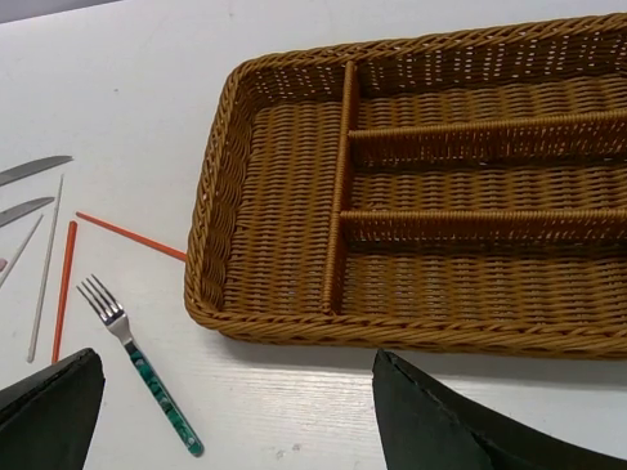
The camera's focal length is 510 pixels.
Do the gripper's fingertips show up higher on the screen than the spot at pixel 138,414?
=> Yes.
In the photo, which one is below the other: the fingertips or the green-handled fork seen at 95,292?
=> The fingertips.
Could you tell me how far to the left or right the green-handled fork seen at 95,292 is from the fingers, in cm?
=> 16.7 centimetres left.
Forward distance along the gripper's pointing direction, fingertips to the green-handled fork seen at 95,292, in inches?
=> 10.4 inches.
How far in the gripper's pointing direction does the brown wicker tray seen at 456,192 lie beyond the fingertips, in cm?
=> 29.1 centimetres.
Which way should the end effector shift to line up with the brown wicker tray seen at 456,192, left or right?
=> Right.
